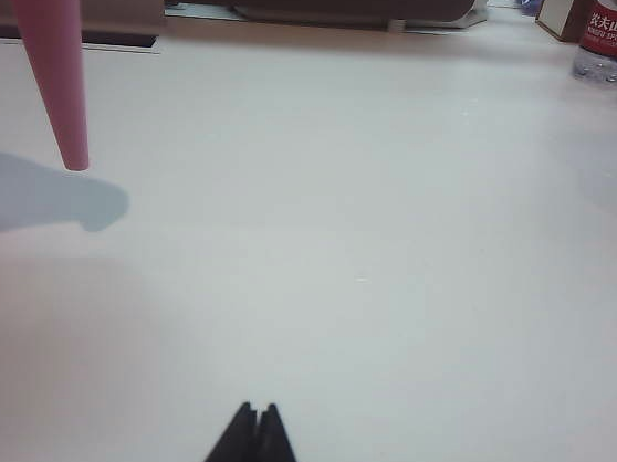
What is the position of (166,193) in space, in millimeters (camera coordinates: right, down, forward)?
(-104, -27, 367)

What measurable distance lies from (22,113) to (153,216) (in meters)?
0.203

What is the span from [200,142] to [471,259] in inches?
9.60

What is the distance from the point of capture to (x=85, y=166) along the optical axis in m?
0.293

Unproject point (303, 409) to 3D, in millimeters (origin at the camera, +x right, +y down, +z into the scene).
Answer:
(-2, 84, 237)

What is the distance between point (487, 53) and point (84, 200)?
57.8cm

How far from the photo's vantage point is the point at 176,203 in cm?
35.8

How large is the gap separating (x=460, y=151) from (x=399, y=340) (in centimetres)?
24.4

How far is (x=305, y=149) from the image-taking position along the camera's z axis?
43.9cm

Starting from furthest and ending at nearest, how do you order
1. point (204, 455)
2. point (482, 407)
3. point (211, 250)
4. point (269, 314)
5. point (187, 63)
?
1. point (187, 63)
2. point (211, 250)
3. point (269, 314)
4. point (482, 407)
5. point (204, 455)

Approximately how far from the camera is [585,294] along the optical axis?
318mm

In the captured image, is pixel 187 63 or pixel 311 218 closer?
pixel 311 218

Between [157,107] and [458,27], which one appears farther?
[458,27]

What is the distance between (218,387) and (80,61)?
0.179 meters

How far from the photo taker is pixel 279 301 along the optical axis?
0.290 m

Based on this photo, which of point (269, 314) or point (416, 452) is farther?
point (269, 314)

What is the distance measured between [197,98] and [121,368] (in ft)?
1.069

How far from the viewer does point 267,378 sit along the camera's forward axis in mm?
248

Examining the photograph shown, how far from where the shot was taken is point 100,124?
1.454 ft

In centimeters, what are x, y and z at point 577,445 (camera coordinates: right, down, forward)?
(12.4, 9.9, 23.4)

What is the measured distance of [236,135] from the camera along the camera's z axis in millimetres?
449

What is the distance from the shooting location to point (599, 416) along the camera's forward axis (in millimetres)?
248

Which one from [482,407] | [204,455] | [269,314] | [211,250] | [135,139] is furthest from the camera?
[135,139]
